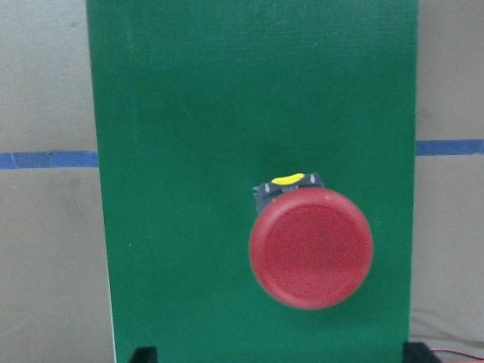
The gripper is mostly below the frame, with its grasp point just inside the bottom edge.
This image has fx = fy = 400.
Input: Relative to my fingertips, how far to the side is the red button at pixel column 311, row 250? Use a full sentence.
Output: Measured left/right from the fingertips, the red button at pixel column 311, row 250 sits 1.2 centimetres right.
